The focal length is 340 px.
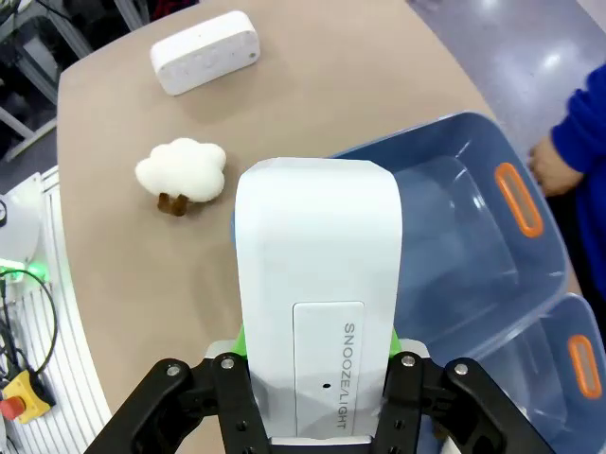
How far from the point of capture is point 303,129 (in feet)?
1.310

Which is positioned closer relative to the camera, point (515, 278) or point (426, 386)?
point (426, 386)

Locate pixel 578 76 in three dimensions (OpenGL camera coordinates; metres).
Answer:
(1.696, 0.976, -1.465)

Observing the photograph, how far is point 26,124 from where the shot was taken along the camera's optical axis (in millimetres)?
1376

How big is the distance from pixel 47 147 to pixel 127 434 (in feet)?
6.255

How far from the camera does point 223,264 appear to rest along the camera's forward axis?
1.184ft

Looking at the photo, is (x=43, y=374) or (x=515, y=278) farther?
(x=43, y=374)

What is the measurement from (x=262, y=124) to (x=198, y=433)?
0.365 meters

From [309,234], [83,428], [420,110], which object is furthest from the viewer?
[83,428]

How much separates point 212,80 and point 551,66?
2053 mm

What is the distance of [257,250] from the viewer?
0.088 metres

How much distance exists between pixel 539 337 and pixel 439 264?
0.155 meters

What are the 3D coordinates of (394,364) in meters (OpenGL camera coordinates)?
(0.029, -0.042, -0.102)

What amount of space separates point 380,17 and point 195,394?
1.791 feet

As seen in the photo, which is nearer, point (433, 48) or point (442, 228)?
point (442, 228)

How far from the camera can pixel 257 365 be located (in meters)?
0.099

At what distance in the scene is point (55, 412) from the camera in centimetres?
45.1

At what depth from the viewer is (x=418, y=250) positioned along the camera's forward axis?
350 mm

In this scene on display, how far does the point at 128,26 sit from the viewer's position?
123.7 centimetres

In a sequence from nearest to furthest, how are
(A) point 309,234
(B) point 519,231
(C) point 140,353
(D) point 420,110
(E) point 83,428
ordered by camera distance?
(A) point 309,234 → (B) point 519,231 → (C) point 140,353 → (D) point 420,110 → (E) point 83,428

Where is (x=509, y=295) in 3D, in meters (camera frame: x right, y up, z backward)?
(0.228, -0.069, -0.330)

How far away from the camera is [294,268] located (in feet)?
0.292

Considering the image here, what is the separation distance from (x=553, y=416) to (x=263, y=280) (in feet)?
1.378
